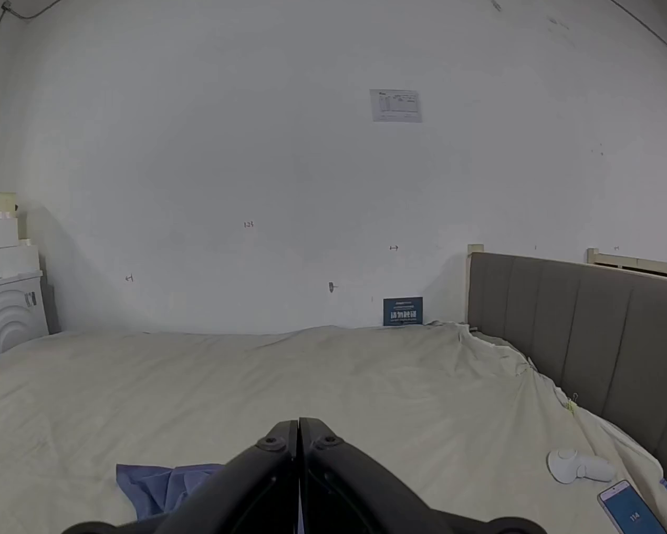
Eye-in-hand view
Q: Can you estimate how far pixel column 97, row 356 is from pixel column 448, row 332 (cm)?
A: 131.3
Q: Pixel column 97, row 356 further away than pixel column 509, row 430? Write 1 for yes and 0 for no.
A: 1
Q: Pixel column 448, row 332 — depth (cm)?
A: 103.9
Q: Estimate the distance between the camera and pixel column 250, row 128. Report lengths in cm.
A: 119.6
